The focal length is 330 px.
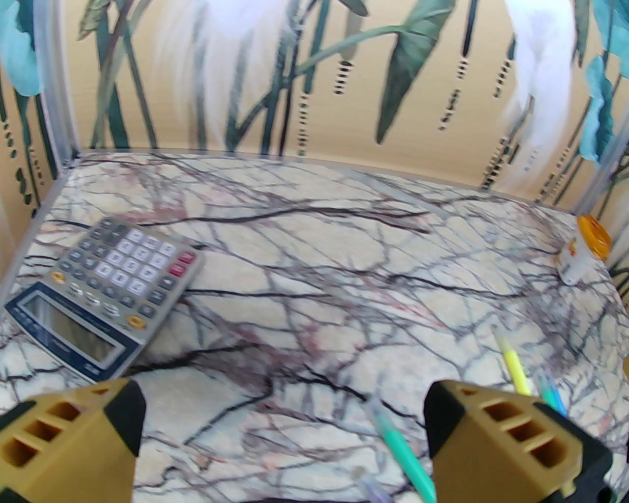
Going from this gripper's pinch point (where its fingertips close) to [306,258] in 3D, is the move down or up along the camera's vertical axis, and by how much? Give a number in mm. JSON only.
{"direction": "up", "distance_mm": 28}

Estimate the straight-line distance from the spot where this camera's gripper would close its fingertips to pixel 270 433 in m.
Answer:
0.173

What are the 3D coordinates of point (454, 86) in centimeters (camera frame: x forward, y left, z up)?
(41.8, -26.6, 24.4)

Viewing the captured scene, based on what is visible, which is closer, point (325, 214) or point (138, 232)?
point (138, 232)

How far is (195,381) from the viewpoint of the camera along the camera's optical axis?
0.814 ft

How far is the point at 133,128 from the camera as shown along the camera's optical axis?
0.455 metres

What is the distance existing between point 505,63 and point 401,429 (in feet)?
1.778

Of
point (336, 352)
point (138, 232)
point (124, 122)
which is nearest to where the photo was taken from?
point (336, 352)

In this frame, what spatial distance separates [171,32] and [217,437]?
1.528 ft

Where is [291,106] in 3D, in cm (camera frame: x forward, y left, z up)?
(45.0, -0.8, 19.6)

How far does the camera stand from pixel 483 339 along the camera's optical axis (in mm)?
313

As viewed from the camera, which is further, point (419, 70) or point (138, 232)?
point (419, 70)

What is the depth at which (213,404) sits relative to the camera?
23.8cm

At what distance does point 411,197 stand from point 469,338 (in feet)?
0.776

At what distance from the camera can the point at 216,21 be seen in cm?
34.9

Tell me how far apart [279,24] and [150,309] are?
37.1 cm

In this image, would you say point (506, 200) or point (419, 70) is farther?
point (506, 200)

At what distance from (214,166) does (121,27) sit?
0.845ft

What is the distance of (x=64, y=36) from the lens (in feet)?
1.040

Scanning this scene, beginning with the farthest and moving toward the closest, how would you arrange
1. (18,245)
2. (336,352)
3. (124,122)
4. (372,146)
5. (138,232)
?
1. (372,146)
2. (124,122)
3. (18,245)
4. (138,232)
5. (336,352)

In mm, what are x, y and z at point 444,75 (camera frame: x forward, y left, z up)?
(406, -243, 253)

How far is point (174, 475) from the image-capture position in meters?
0.189

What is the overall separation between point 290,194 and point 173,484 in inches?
14.11

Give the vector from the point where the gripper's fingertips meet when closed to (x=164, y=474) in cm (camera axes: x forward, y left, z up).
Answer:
(9.6, 8.8, -13.4)

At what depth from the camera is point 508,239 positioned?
44.8 cm

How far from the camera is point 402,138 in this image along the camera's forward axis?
19.43 inches

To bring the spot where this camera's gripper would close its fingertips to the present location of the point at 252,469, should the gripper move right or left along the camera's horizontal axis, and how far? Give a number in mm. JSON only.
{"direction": "left", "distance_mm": 20}
